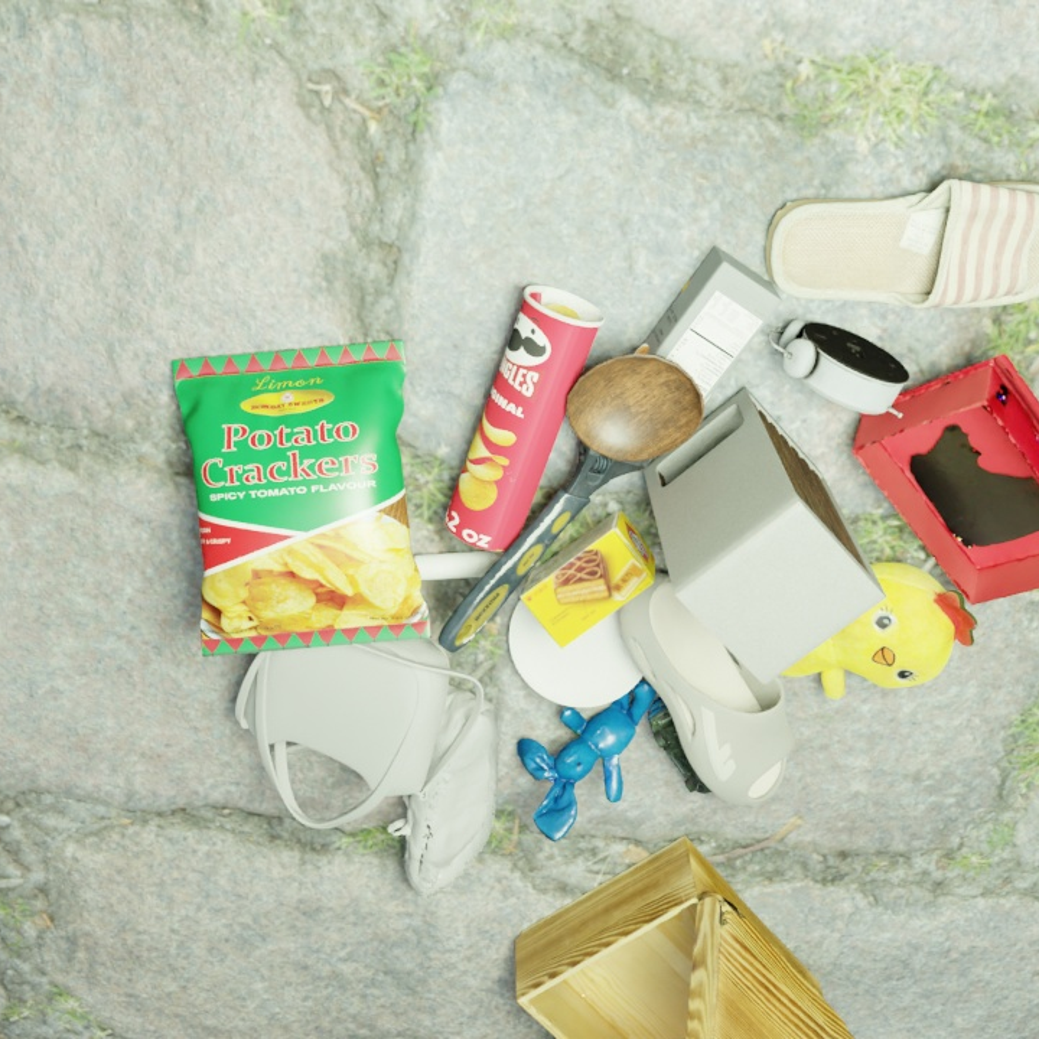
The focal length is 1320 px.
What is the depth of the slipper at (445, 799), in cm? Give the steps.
Edge pixels: (494, 710), (412, 887)
Actual size across the view ≈ 19.1 cm
Apparent size = √((494 - 412)² + (887 - 710)²) = 195 px
Depth = focal length · actual size / apparent size = 1320 · 19.1 / 195 = 129.3 cm
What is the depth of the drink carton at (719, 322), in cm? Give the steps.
Edge pixels: (752, 270), (676, 364)
Actual size across the view ≈ 10.0 cm
Apparent size = √((752 - 676)² + (364 - 270)²) = 121 px
Depth = focal length · actual size / apparent size = 1320 · 10.0 / 121 = 109.1 cm
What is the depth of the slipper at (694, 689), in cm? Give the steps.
Edge pixels: (657, 580), (772, 790)
Actual size across the view ≈ 22.2 cm
Apparent size = √((772 - 657)² + (790 - 580)²) = 239 px
Depth = focal length · actual size / apparent size = 1320 · 22.2 / 239 = 122.6 cm
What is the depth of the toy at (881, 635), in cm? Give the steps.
Edge pixels: (933, 576), (830, 699)
Actual size across the view ≈ 14.8 cm
Apparent size = √((933 - 830)² + (699 - 576)²) = 160 px
Depth = focal length · actual size / apparent size = 1320 · 14.8 / 160 = 122.1 cm
